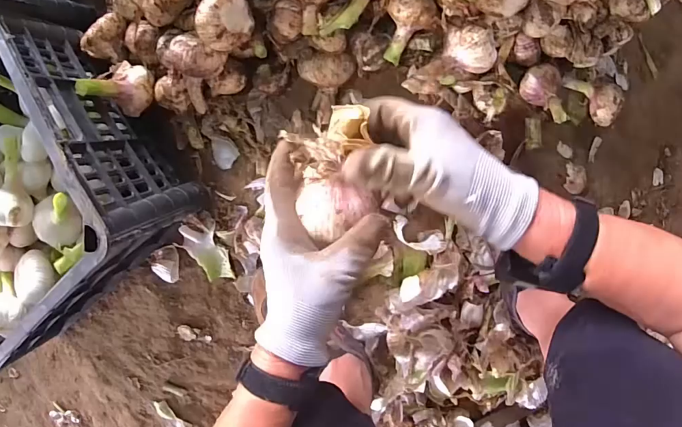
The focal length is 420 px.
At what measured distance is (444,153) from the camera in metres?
0.26

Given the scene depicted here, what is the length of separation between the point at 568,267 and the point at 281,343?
20.6cm

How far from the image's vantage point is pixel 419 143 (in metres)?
0.28

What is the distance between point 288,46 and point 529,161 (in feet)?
1.04

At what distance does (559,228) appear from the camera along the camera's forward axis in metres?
0.25

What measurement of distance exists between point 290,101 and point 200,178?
148 mm

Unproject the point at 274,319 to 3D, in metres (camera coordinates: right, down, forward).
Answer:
(-0.048, 0.078, 0.298)

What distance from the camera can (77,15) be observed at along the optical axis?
42.3cm

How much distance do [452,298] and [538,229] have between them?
0.906 ft

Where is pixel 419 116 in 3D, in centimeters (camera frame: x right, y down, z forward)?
(5.5, -6.6, 28.1)

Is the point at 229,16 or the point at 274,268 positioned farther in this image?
the point at 229,16

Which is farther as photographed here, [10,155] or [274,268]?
[10,155]

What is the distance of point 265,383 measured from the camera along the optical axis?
0.29m

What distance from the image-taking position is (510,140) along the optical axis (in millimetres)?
467

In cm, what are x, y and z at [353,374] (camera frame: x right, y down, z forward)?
(1.6, 18.6, 45.9)

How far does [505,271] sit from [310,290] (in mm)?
159

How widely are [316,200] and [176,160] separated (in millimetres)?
276

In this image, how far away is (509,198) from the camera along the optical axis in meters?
0.26

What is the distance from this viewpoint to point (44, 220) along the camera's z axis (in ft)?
1.30

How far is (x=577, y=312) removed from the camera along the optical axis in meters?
0.31
